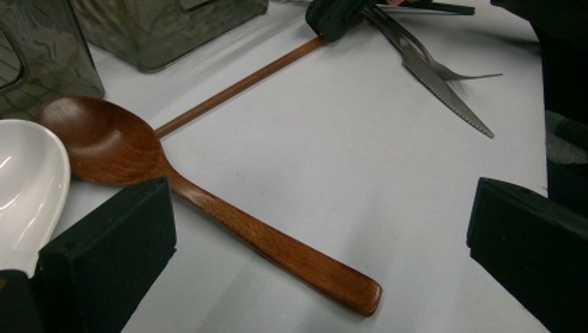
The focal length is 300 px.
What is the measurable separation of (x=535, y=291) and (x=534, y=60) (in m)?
0.34

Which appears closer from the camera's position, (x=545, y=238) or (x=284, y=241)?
(x=545, y=238)

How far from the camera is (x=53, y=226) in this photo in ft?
0.40

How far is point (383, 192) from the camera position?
0.553 ft

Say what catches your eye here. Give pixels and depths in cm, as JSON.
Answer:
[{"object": "wooden spoon", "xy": [209, 202], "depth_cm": 13.9}]

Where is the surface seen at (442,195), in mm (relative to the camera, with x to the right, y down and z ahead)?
(86, 17, 174)

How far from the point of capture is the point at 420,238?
0.15 meters

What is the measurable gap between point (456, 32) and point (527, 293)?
1.107 feet

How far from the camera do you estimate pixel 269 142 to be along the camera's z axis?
0.592 ft

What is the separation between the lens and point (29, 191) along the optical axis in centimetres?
12.7

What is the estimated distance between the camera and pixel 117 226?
6.1cm

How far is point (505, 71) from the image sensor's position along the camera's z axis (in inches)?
11.22

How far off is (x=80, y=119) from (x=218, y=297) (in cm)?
11.2

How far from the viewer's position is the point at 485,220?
74 mm

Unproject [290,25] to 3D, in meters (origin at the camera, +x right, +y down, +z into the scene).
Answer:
(-0.003, -0.131, 0.280)

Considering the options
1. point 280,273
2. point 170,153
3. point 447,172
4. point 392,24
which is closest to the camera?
point 280,273

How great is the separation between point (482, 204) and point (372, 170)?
0.340ft

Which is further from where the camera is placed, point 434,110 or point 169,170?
point 434,110
